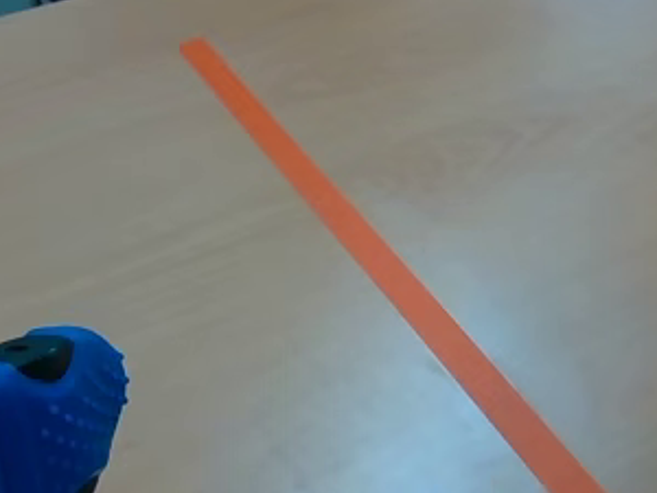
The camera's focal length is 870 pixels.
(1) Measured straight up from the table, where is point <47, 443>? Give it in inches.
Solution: ~9.1 inches.
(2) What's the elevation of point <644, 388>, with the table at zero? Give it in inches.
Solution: ~0.0 inches.
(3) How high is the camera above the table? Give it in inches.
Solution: ~12.4 inches.
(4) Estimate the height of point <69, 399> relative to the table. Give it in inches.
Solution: ~9.1 inches.
